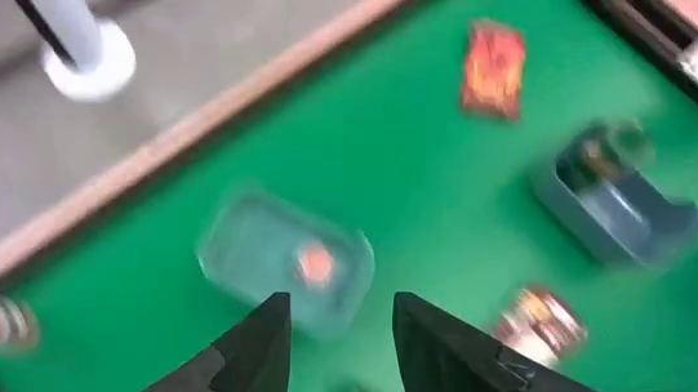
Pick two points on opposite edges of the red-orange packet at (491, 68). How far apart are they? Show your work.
True size ≈ 7.5 cm
Edges: (464, 66), (522, 72)
Apparent size = √((522 - 464)² + (72 - 66)²) = 58 px
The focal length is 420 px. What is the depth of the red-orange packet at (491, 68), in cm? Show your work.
Distance from the camera = focal length × true size / apparent size = 420 × 7.5 / 58 = 54.3 cm
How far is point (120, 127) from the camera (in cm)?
142.3
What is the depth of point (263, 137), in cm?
49.7
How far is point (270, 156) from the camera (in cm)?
49.2
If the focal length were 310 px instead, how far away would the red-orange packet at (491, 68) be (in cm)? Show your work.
Distance from the camera = focal length × true size / apparent size = 310 × 7.5 / 58 = 40.1 cm
